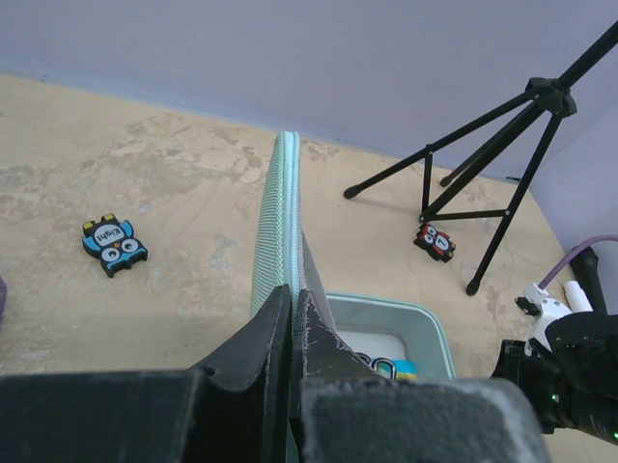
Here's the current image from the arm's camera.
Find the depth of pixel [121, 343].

391 millimetres

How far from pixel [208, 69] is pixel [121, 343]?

430 millimetres

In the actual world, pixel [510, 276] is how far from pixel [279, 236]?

669 millimetres

